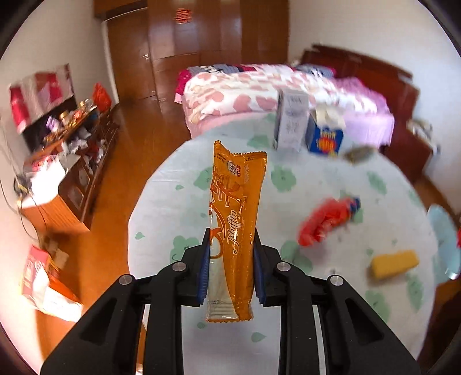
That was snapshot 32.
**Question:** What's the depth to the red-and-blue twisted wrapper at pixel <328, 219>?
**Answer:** 21.2 cm

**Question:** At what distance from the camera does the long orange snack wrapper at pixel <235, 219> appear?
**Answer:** 10.8 cm

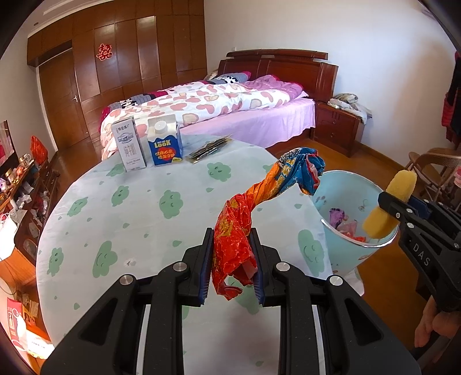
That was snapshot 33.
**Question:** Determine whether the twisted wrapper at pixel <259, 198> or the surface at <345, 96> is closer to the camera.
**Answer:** the twisted wrapper at pixel <259, 198>

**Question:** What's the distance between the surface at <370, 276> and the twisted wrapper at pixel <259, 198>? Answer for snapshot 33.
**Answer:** 101.8 cm

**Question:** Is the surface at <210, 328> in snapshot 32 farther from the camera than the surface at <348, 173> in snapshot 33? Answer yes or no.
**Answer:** no

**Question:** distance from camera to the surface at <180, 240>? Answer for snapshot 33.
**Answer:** 24.3 cm

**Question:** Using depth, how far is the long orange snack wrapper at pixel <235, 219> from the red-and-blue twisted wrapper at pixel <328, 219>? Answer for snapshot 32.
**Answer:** 16.8 cm

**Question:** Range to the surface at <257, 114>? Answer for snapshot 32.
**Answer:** 85.7 cm

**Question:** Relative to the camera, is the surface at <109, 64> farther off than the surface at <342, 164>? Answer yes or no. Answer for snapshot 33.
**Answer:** yes

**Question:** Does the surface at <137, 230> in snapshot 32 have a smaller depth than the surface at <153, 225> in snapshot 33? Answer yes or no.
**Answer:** yes

